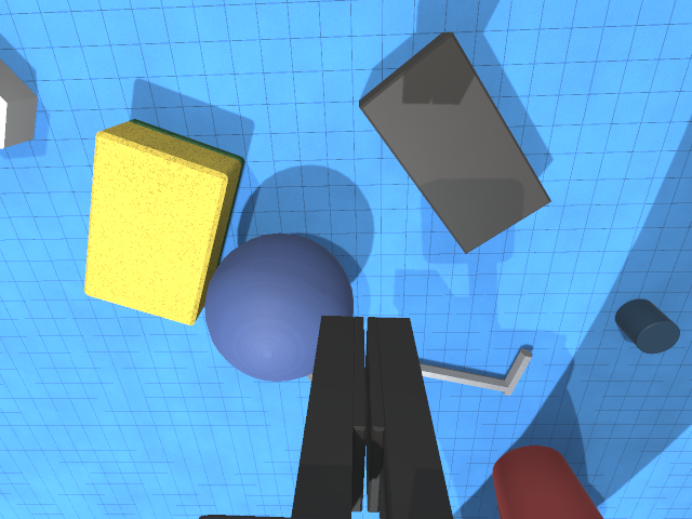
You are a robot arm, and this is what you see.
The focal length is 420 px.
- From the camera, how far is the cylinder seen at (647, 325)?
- 231 millimetres.
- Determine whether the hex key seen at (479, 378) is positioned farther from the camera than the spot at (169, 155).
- Yes.
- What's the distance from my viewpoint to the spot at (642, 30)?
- 185 millimetres.
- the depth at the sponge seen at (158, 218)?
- 196 millimetres.
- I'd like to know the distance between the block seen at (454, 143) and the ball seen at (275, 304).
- 105 millimetres.
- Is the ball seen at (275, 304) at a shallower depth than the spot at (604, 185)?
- Yes.
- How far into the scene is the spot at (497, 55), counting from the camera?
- 191 millimetres.
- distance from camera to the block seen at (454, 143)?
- 185 millimetres.
